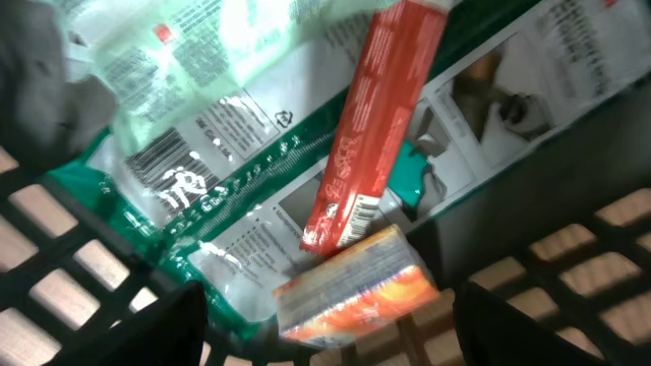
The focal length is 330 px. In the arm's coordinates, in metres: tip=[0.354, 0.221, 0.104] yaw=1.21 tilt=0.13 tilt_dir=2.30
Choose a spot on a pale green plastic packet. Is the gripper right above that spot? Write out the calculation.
Pale green plastic packet: pixel (181, 50)
Going straight down, the gripper lands at: (317, 205)
Gap right in the image ≈ -0.054 m
Gap up in the image ≈ 0.069 m
Image right, in the arm's axes = (cos(yaw), sin(yaw)) = (cos(1.21), sin(1.21)) = (0.353, 0.936)
Image up, in the arm's axes = (-sin(yaw), cos(yaw)) = (-0.936, 0.353)
Move = gap right * image right + gap up * image up = -0.054 * (0.353, 0.936) + 0.069 * (-0.936, 0.353) = (-0.084, -0.026) m
Goal = tip + move = (0.354, 0.221) + (-0.084, -0.026) = (0.270, 0.195) m
Length of the move = sqrt((-0.084)^2 + (-0.026)^2) = 0.088 m
Lined up (within 0.02 m)? 0.088 >= 0.02, so no
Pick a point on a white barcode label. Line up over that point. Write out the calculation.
White barcode label: pixel (364, 207)
Going straight down, the gripper lands at: (317, 205)
Gap right in the image ≈ 0.022 m
Gap up in the image ≈ 0.001 m
Image right, in the arm's axes = (cos(yaw), sin(yaw)) = (cos(1.21), sin(1.21)) = (0.353, 0.936)
Image up, in the arm's axes = (-sin(yaw), cos(yaw)) = (-0.936, 0.353)
Move = gap right * image right + gap up * image up = 0.022 * (0.353, 0.936) + 0.001 * (-0.936, 0.353) = (0.007, 0.021) m
Goal = tip + move = (0.354, 0.221) + (0.007, 0.021) = (0.361, 0.242) m
Length of the move = sqrt(0.007^2 + 0.021^2) = 0.022 m
Lined up already (within 0.02 m)? 0.022 >= 0.02, so no
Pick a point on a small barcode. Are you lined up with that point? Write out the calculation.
Small barcode: pixel (168, 168)
Going straight down, the gripper lands at: (317, 205)
Gap right in the image ≈ -0.072 m
Gap up in the image ≈ 0.017 m
Image right, in the arm's axes = (cos(yaw), sin(yaw)) = (cos(1.21), sin(1.21)) = (0.353, 0.936)
Image up, in the arm's axes = (-sin(yaw), cos(yaw)) = (-0.936, 0.353)
Move = gap right * image right + gap up * image up = -0.072 * (0.353, 0.936) + 0.017 * (-0.936, 0.353) = (-0.041, -0.061) m
Goal = tip + move = (0.354, 0.221) + (-0.041, -0.061) = (0.313, 0.160) m
Length of the move = sqrt((-0.041)^2 + (-0.061)^2) = 0.073 m
Lined up (within 0.02 m)? 0.073 >= 0.02, so no
